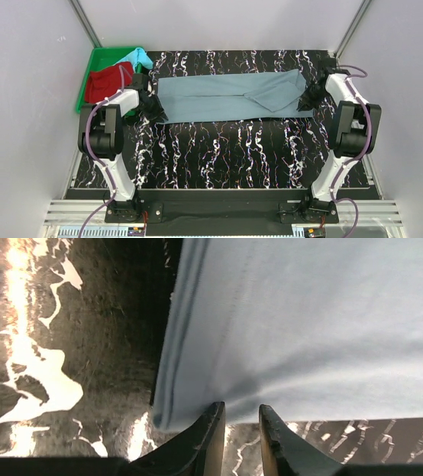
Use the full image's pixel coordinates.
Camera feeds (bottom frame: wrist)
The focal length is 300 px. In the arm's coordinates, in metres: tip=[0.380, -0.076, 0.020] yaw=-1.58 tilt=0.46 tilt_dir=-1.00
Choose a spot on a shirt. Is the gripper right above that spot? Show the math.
Shirt: at (328, 300)
Where the gripper would land: (233, 396)
Error right in the image ≈ 0.050 m
Error up in the image ≈ 0.047 m
Image right, in the arm's axes = (cos(yaw), sin(yaw)) = (cos(-1.58), sin(-1.58)) = (-0.009, -1.000)
Image up, in the arm's axes = (-sin(yaw), cos(yaw)) = (1.000, -0.009)
Move = error right * image right + error up * image up = 0.050 * (-0.009, -1.000) + 0.047 * (1.000, -0.009) = (0.047, -0.050) m
Goal = tip + move = (0.380, -0.076) + (0.047, -0.050) = (0.427, -0.126) m
Distance to move = sqrt(0.047^2 + (-0.050)^2) = 0.069 m
Lined up (within 0.02 m)? 0.069 >= 0.02, so no
